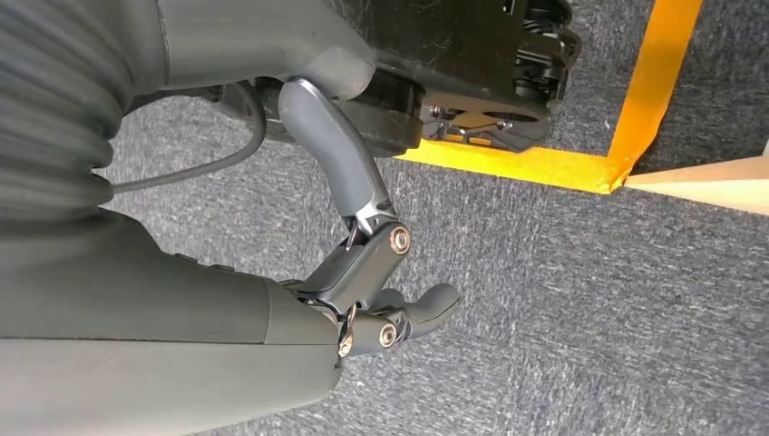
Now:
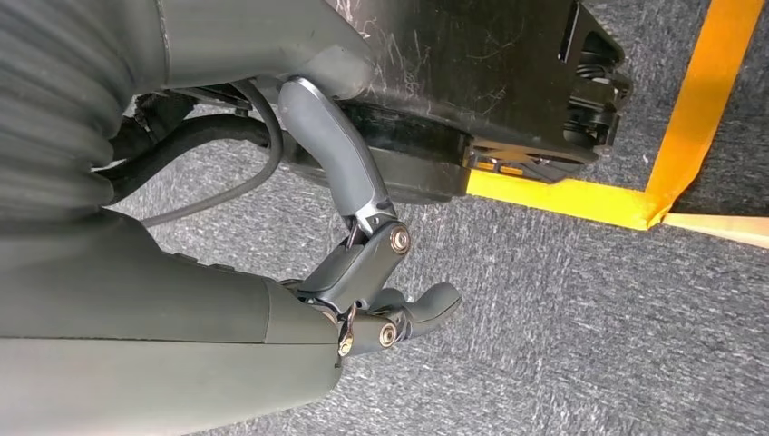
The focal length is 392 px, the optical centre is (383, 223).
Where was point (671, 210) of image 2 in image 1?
[631, 173]
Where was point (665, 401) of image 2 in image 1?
[629, 354]
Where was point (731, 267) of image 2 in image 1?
[687, 225]
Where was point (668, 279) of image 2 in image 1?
[630, 239]
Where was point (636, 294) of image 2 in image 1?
[601, 256]
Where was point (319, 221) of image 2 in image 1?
[294, 200]
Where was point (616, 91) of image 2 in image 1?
[562, 44]
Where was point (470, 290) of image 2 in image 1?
[444, 261]
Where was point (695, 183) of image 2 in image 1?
[653, 146]
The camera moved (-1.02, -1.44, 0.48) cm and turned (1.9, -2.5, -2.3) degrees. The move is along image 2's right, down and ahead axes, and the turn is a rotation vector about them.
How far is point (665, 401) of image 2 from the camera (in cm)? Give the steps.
In image 1: (629, 354)
Lens distortion: small
Without the rotation = (629, 354) rotated by (-1.9, 2.5, 2.3) degrees = (651, 383)
Disparity in y = 383 - 401 = -18 px
Pixels from centre = 383 - 223 = 160 px
Depth = (focal length × move down - pixels from centre × move ahead) / disparity = (392 × (-1.44) - 160 × 0.48) / (-18) = (-564.48 - 76.8) / (-18) = -641.28 / (-18) = 35.6 cm
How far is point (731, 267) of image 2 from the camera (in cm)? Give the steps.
In image 1: (687, 225)
Lens distortion: small
Without the rotation = (687, 225) rotated by (-1.9, 2.5, 2.3) degrees = (715, 251)
Disparity in x = 715 - 731 = -16 px
Pixels from centre = 715 - 383 = 332 px
Depth = (focal length × move right - pixels from centre × move ahead) / disparity = (392 × (-1.02) - 332 × 0.48) / (-16) = (-399.84 - 159.36) / (-16) = -559.2 / (-16) = 35.0 cm
